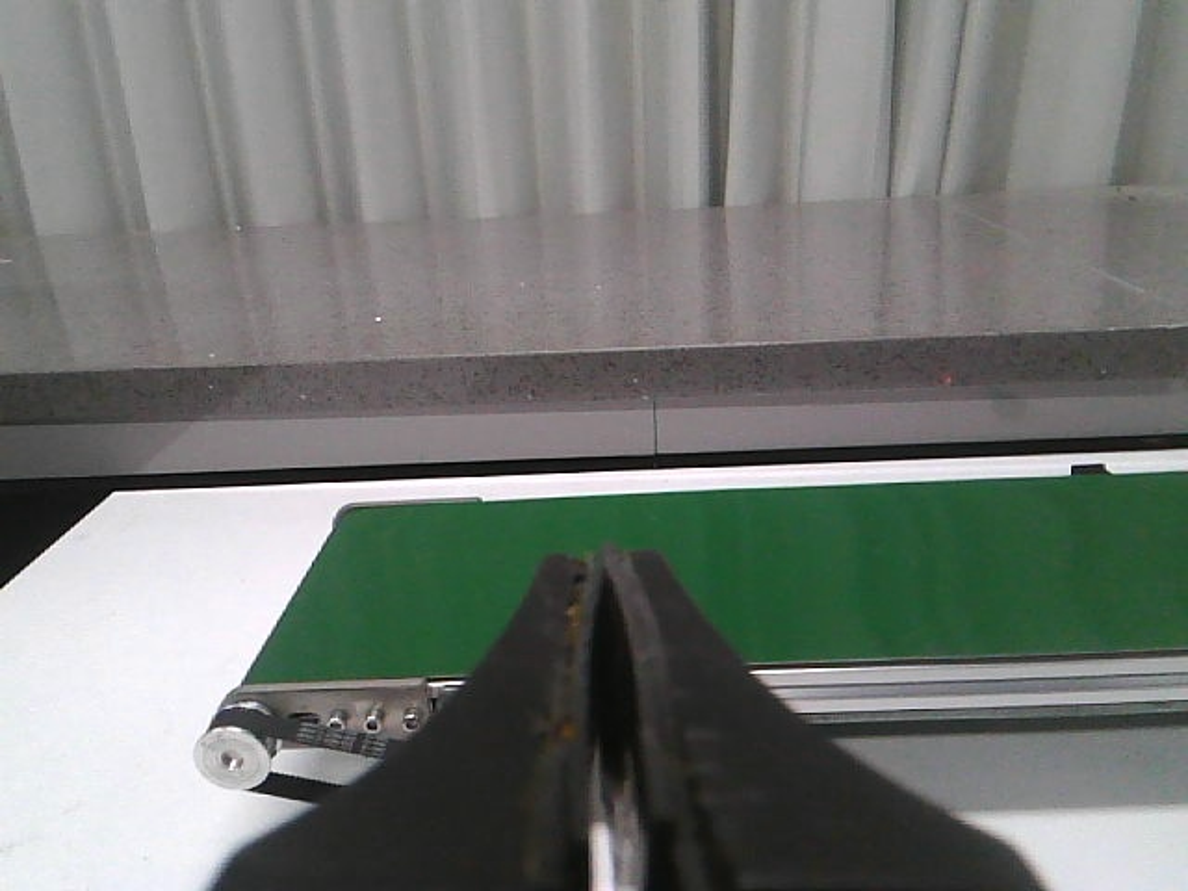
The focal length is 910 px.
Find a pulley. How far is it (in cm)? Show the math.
Location: (231, 750)
Opposite edges: (195, 745), (267, 769)
Size in pixels = √((267 − 195)² + (769 − 745)²) = 76 px
Real size ≈ 2.7 cm
Distance from the camera = focal length × real size / size in pixels = 910 × 2.7 / 76 = 32.3 cm
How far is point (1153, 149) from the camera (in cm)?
118.0
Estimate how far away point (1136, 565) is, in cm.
39.3
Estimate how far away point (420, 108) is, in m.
1.16
